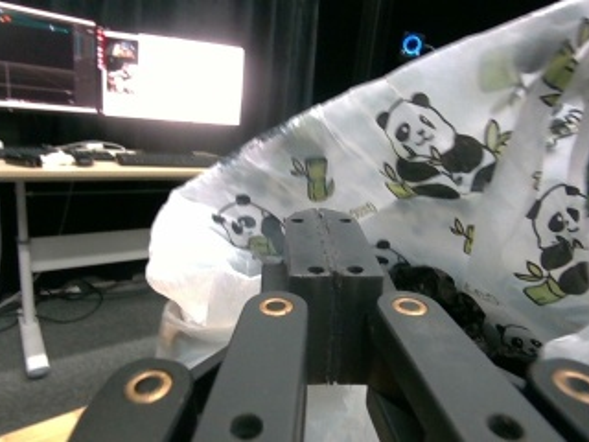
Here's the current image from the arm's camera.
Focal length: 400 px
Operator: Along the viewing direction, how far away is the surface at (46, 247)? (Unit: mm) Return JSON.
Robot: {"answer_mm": 1600}
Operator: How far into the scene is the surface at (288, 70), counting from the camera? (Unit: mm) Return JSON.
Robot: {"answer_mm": 2345}
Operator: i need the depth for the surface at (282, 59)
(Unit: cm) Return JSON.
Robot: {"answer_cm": 230.5}
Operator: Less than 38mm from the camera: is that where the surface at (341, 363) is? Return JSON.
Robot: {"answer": false}
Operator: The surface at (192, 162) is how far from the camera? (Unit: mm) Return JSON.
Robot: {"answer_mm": 1600}
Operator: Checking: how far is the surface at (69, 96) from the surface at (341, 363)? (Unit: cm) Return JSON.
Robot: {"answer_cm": 176.1}
